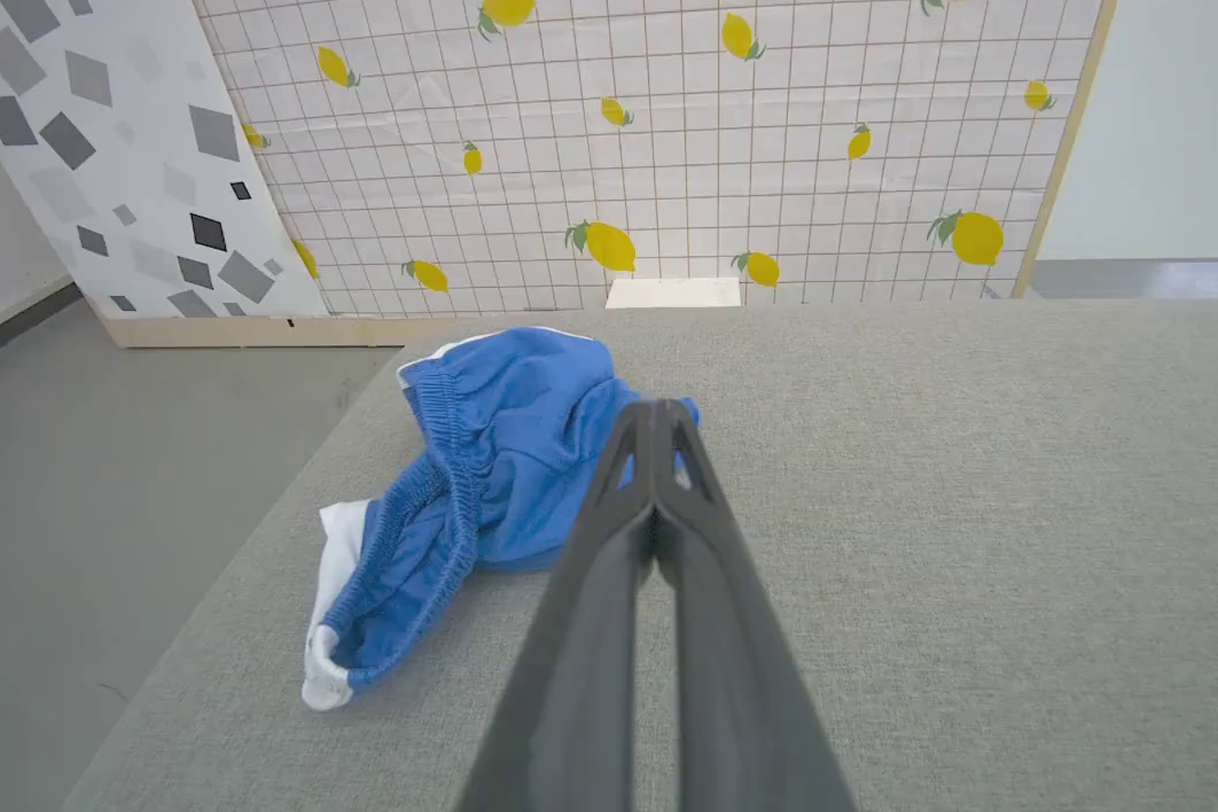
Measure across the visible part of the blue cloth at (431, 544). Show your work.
Physical size ≈ 18.3 cm
Endpoints: (342, 706), (552, 330)
Size in pixels = sqrt((552 - 342)^2 + (706 - 330)^2) = 431 px
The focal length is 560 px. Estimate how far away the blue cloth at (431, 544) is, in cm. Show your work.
Distance = focal length * physical size / size in pixels = 560 * 18.3 / 431 = 23.8 cm
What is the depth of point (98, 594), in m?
0.739
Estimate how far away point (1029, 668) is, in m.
0.204
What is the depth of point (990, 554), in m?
0.242
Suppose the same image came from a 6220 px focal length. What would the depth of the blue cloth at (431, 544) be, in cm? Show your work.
Distance = focal length * physical size / size in pixels = 6220 * 18.3 / 431 = 264.1 cm
